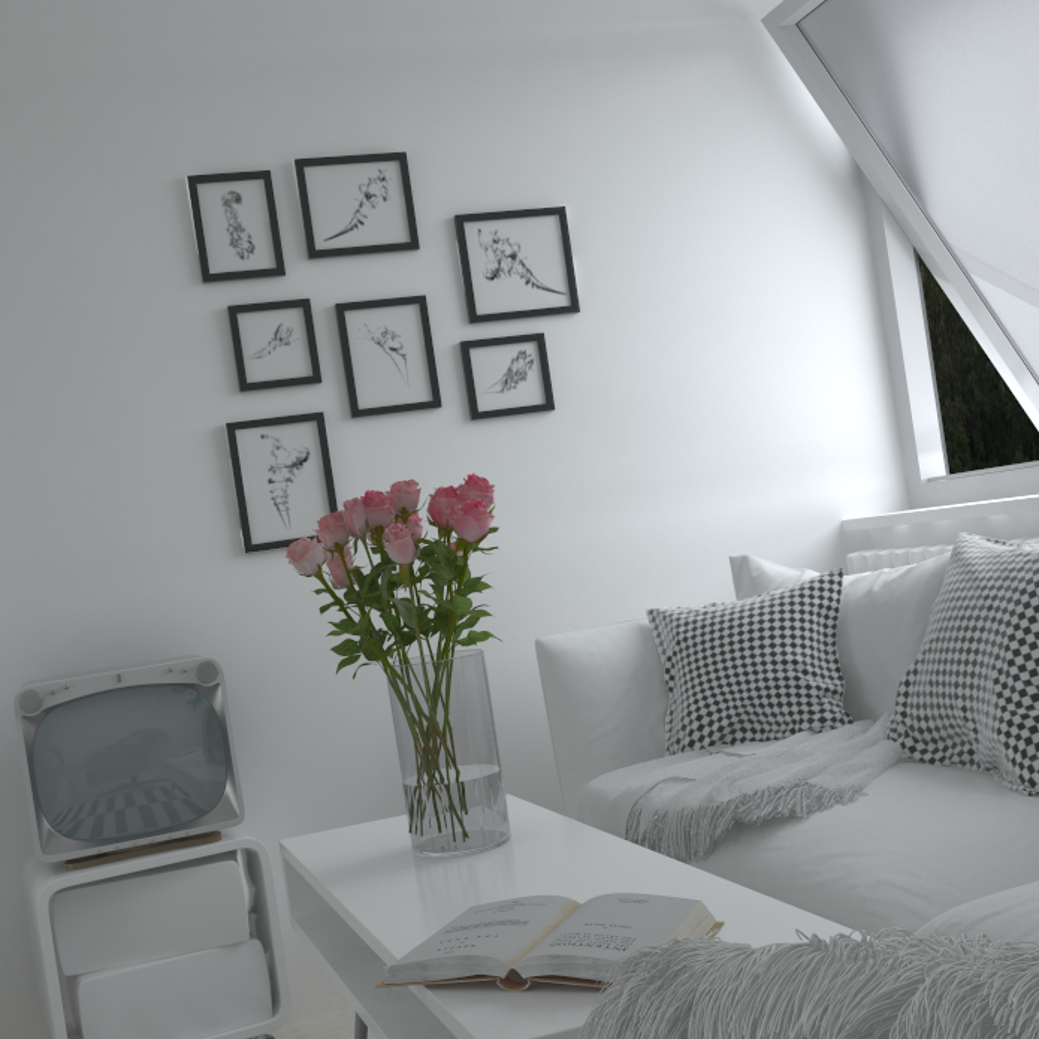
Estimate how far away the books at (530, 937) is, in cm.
150.6
